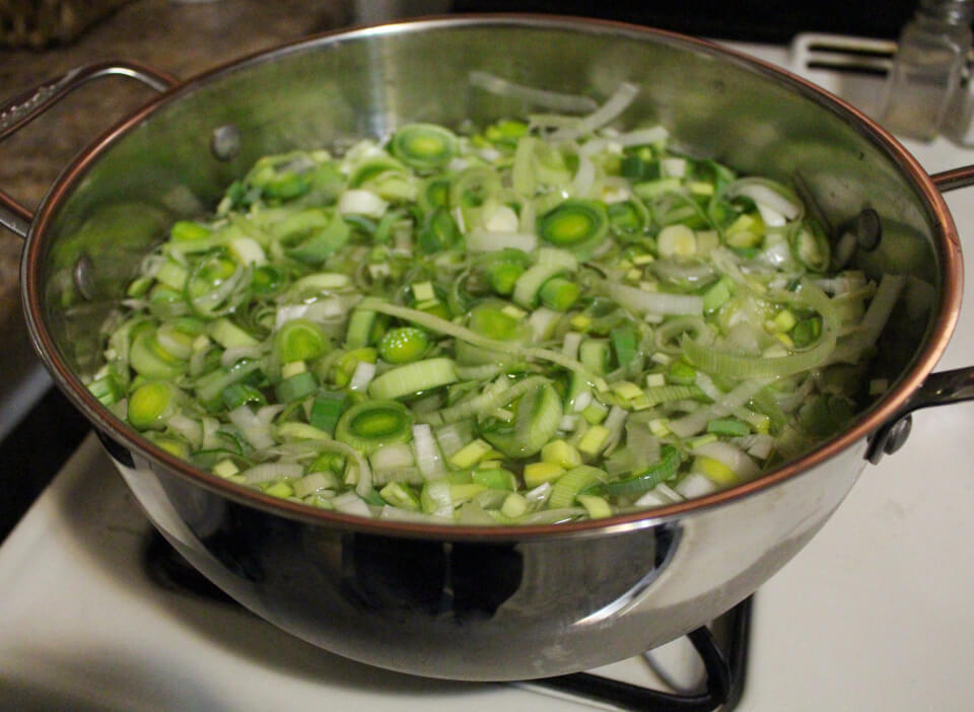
### Along its longest axis, how long is the green leek slice seen at (374, 425)? [inches] Return JSON.
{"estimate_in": 1}

### Work out how far the green leek slice seen at (374, 425) is from the camera's viewpoint. [inches] Return JSON.
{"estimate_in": 18}

